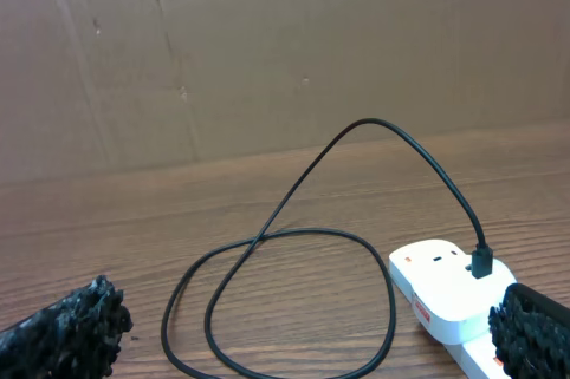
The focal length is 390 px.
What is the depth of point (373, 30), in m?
0.581
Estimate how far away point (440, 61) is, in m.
0.607
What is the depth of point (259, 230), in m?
0.435
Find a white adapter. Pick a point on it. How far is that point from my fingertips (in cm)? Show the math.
Where the fingertips would meet: pixel (315, 305), depth ≈ 9.5 cm
White adapter: pixel (452, 298), depth ≈ 26.9 cm
Ahead = object depth - fingertip depth = 26.9 - 9.5 = 17.4 cm
Right of the fingertips ≈ 9.6 cm
Down from the fingertips ≈ 5.9 cm
Distance = sqrt(ahead^2 + right^2 + down^2) = sqrt(17.4^2 + 9.6^2 + 5.9^2) = 20.7 cm
